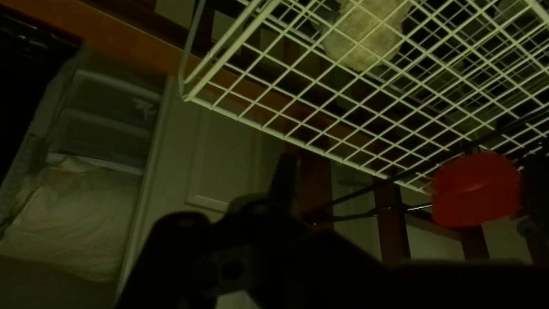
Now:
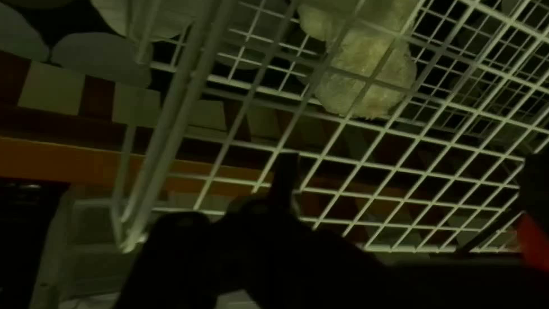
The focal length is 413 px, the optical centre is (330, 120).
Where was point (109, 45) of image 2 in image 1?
out of view
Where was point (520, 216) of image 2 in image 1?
[437, 168]
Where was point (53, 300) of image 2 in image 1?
[41, 150]
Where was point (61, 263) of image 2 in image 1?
[54, 120]
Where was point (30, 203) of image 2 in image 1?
[35, 59]
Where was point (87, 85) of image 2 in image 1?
out of view
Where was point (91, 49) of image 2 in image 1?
out of view
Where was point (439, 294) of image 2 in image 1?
on the gripper
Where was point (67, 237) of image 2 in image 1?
[63, 100]
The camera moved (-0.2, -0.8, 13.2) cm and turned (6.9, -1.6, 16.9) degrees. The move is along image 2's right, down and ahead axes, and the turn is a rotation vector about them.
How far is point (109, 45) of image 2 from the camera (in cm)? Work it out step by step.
In image 1: out of view, so can't triangulate
Depth ≈ 51.3 cm
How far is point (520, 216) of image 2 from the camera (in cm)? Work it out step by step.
In image 1: (437, 168)
Lens distortion: small
With the camera's turn undone = (437, 168) rotated by (-6.9, 1.6, -16.9) degrees = (468, 183)
Disparity in x = 468 - 520 = -52 px
Pixels from centre = 468 - 330 = 138 px
Depth = (focal length · move right - pixels from centre · move ahead) / disparity = (413 · (-0.2) - 138 · 13.2) / (-52) = (-82.6 - 1821.6) / (-52) = -1904.2 / (-52) = 36.6 cm
